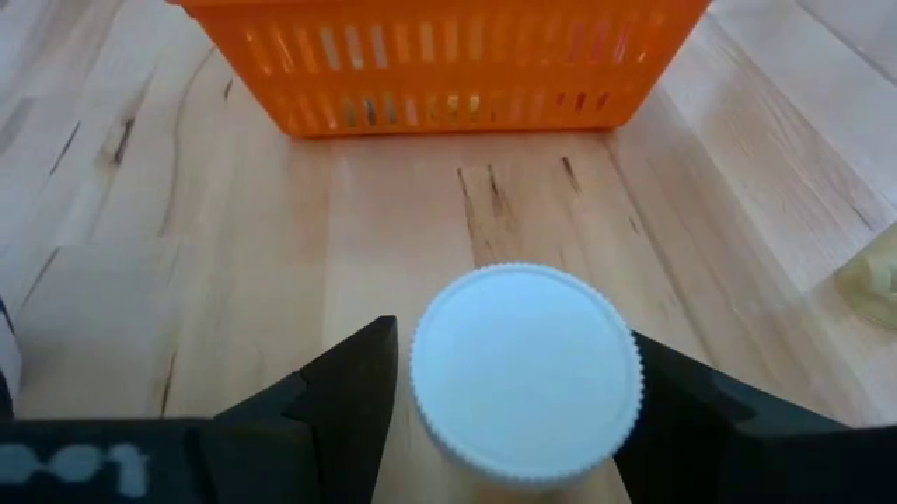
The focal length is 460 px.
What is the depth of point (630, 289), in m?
0.127
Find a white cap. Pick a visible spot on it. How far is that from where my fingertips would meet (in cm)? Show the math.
Where the fingertips would meet: pixel (493, 335), depth ≈ 11.0 cm
White cap: pixel (527, 363), depth ≈ 5.1 cm
Forward = object depth - fingertip depth = 5.1 - 11.0 = -5.9 cm
Right of the fingertips ≈ -0.1 cm
Down from the fingertips ≈ -0.7 cm
Straight-line distance = √(forward² + right² + down²) = √((-5.9)² + (-0.1)² + (-0.7)²) = 5.9 cm
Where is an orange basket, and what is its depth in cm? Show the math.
Pixel: (356, 67)
Edge pixels: (234, 68), (663, 68)
Apparent size = 663 - 234 = 429 px
Real size ≈ 13.0 cm
Distance = focal length · real size / apparent size = 460 · 13.0 / 429 = 13.9 cm
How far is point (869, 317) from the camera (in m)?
0.118
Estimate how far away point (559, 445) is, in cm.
4.6
